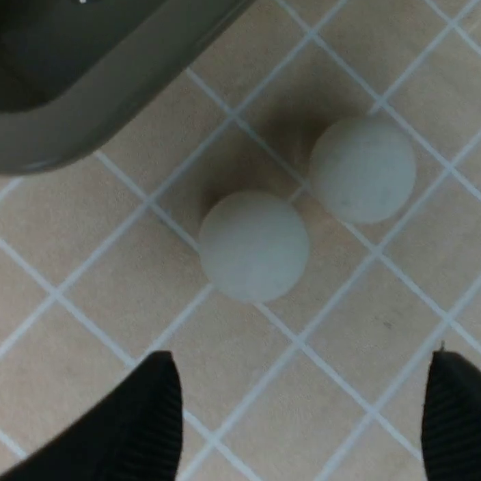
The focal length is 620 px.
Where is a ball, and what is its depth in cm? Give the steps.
Position in the image: (254, 246)
Edges: (254, 191), (254, 302)
Apparent size = 302 - 191 = 111 px
Actual size ≈ 3.9 cm
Depth = focal length * actual size / apparent size = 620 * 3.9 / 111 = 21.8 cm
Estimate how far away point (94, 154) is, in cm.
24.0
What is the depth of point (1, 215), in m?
0.23
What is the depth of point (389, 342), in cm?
24.7
